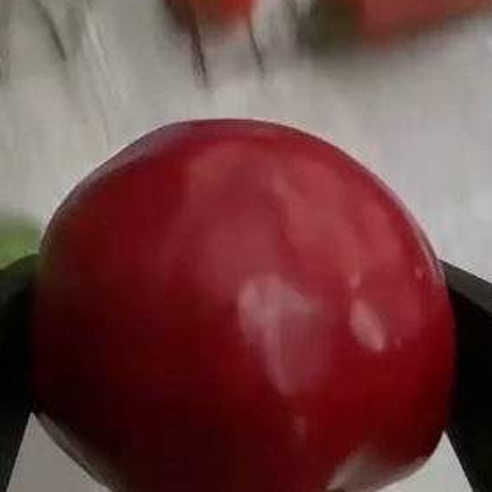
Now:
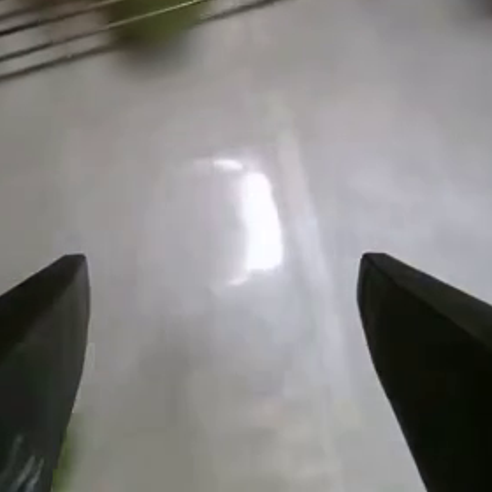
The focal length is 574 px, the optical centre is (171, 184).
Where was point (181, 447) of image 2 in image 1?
out of view
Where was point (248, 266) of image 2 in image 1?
out of view
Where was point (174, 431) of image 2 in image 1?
out of view
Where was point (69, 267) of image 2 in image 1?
on the gripper
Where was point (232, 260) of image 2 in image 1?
out of view
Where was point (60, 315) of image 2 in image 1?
on the gripper
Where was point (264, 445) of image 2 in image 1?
out of view
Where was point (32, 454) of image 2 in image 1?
on the gripper
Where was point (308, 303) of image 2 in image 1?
hidden
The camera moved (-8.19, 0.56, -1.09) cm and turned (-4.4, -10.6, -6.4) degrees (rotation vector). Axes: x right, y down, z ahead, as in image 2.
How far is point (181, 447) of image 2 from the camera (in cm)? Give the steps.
Same point in image 1: out of view, so can't triangulate
Estimated depth ≈ 21.5 cm
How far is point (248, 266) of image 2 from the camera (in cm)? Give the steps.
Same point in image 1: out of view, so can't triangulate
Estimated depth ≈ 23.2 cm
